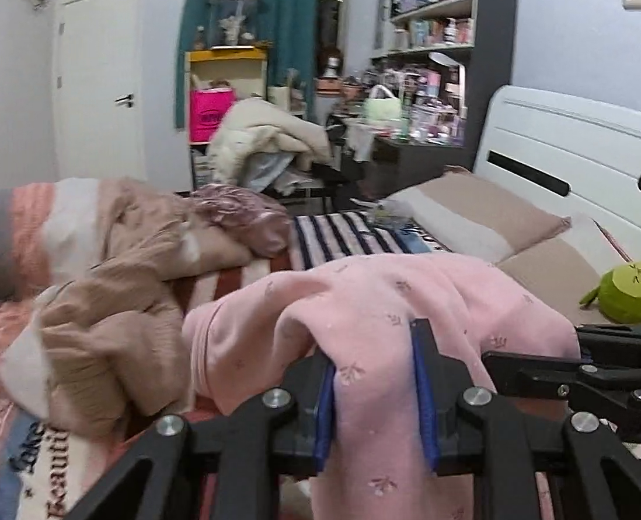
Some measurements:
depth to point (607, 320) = 0.7 m
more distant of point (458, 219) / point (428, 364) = point (458, 219)
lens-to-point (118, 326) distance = 0.5 m
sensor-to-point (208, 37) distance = 2.3 m
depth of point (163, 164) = 2.8 m
